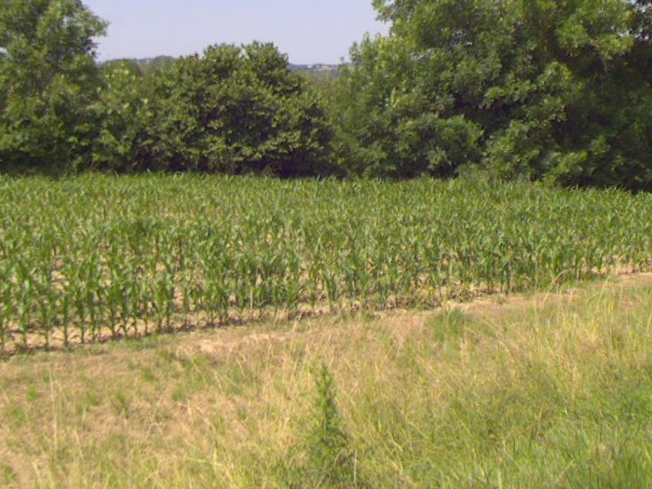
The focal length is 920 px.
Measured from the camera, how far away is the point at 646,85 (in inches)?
1338

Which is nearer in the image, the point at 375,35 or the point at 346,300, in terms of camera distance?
the point at 346,300

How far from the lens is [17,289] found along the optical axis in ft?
32.6

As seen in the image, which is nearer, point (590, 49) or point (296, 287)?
point (296, 287)

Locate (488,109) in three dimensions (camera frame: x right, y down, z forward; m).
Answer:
(6.07, -4.88, 34.54)

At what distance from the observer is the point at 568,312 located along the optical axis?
12.7 m

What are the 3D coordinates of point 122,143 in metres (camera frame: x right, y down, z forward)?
(-6.18, -2.92, 27.63)

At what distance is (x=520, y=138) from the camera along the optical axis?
31.1 meters

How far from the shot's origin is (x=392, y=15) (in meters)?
34.1

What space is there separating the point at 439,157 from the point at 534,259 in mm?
16842

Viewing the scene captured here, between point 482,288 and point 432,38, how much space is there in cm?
2096

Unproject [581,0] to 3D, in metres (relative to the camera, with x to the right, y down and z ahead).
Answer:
(8.41, -7.73, 30.24)

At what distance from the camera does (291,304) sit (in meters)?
12.1

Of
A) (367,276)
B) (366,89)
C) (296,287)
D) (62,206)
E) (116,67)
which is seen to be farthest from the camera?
(366,89)

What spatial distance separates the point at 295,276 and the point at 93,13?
1773 cm

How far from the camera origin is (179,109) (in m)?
28.1

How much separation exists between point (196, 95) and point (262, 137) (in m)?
2.46

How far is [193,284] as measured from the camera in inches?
511

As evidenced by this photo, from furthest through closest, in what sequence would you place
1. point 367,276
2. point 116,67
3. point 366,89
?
point 366,89
point 116,67
point 367,276

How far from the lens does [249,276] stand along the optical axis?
11.8 m

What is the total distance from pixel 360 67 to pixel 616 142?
978cm

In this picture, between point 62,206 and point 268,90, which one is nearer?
point 62,206

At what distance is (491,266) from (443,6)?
74.4 feet
